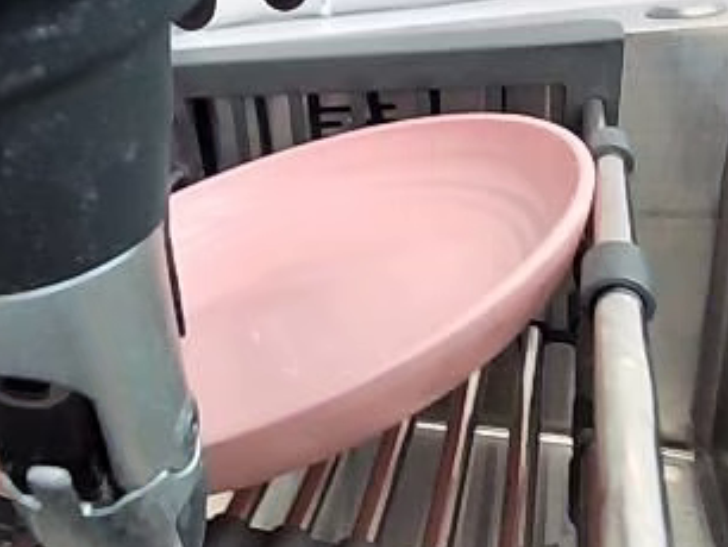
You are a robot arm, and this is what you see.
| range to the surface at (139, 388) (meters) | 0.068 |
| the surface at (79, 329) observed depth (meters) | 0.060 |
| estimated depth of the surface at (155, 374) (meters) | 0.069 |
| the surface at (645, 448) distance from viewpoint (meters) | 0.094 |
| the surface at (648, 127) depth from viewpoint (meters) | 0.327 |
